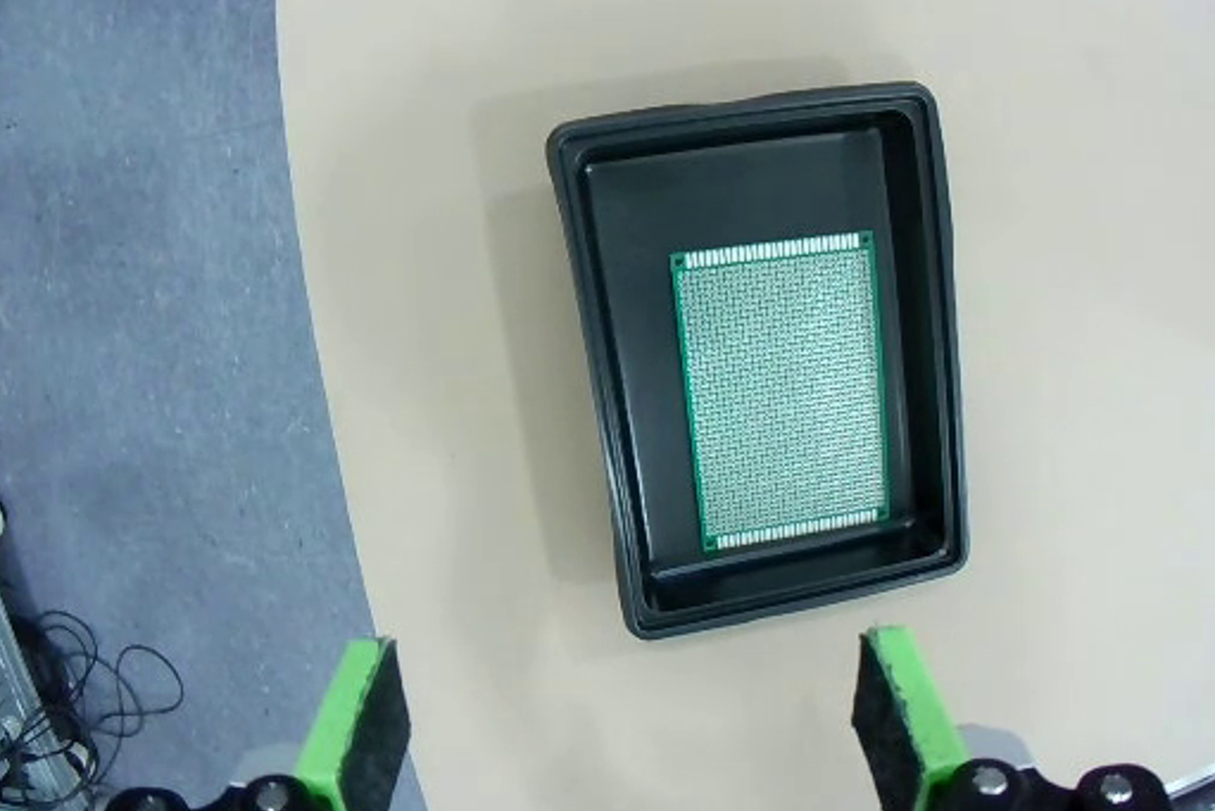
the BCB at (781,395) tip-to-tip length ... 12 cm
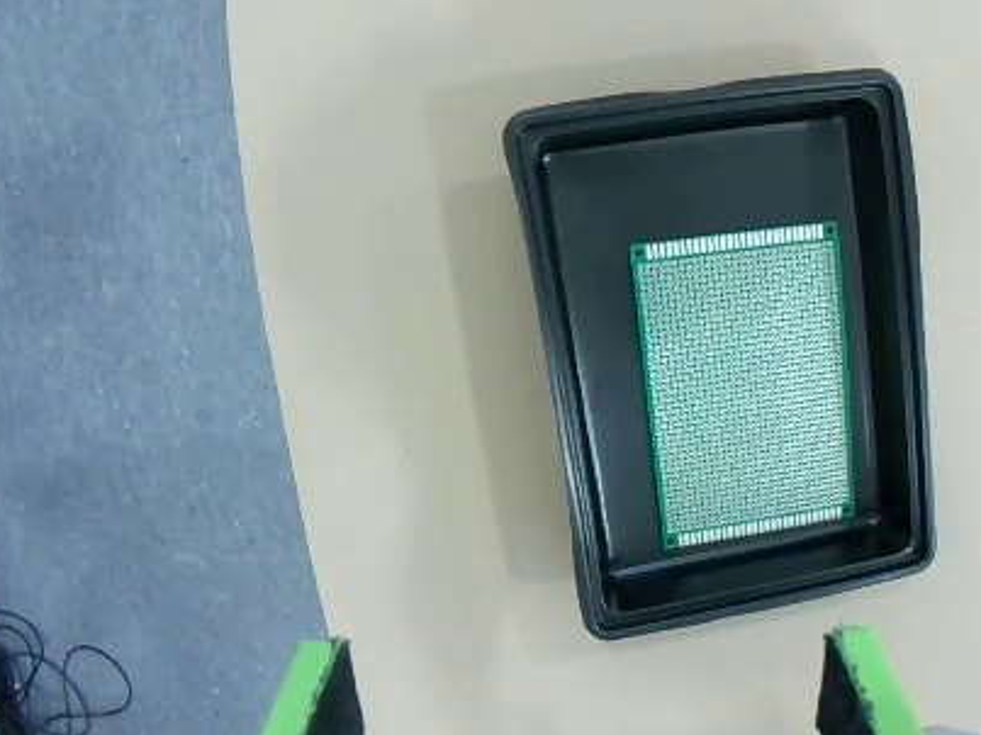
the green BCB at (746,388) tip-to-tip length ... 12 cm
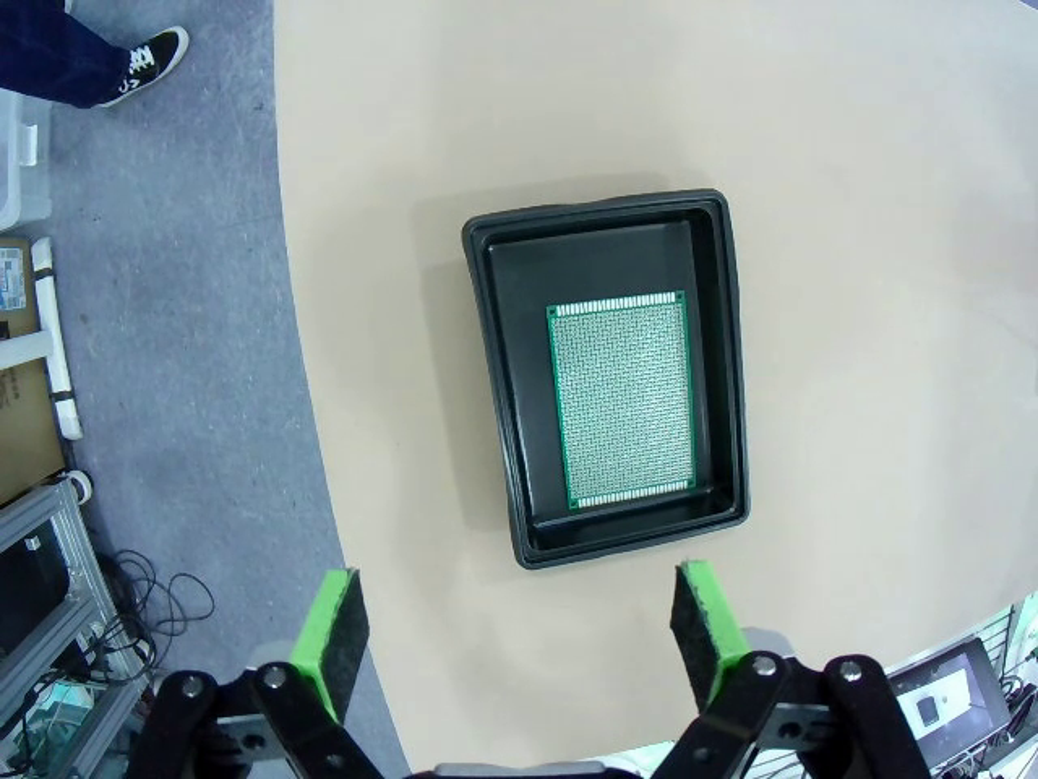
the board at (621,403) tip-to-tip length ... 12 cm
